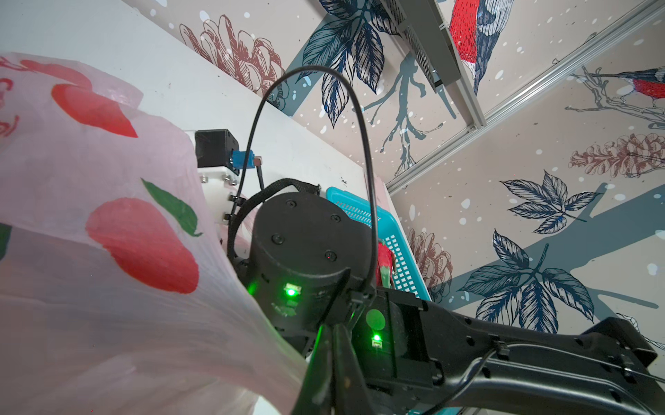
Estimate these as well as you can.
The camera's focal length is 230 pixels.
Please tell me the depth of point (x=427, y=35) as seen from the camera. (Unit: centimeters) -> Roughly 44.4 cm.
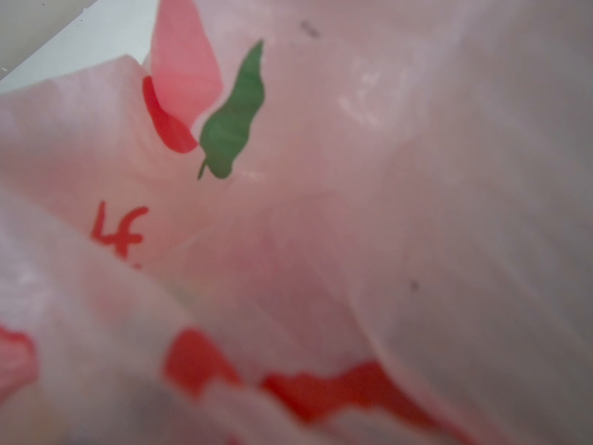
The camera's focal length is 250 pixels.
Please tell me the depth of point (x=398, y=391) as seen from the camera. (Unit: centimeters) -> Roughly 12.6 cm.
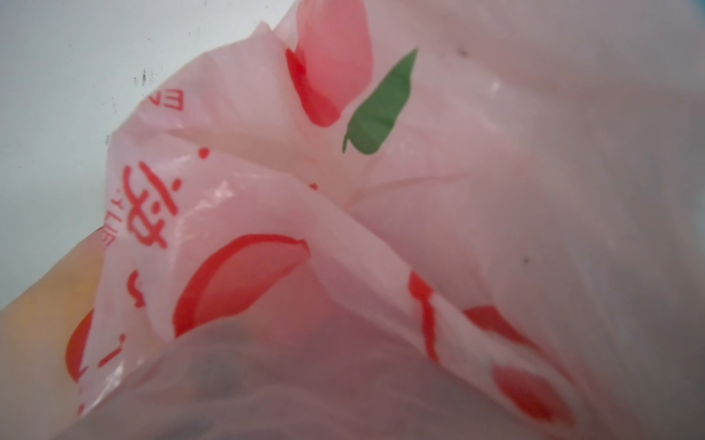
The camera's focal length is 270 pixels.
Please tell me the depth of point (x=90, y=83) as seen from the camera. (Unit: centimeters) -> Roughly 25.1 cm.
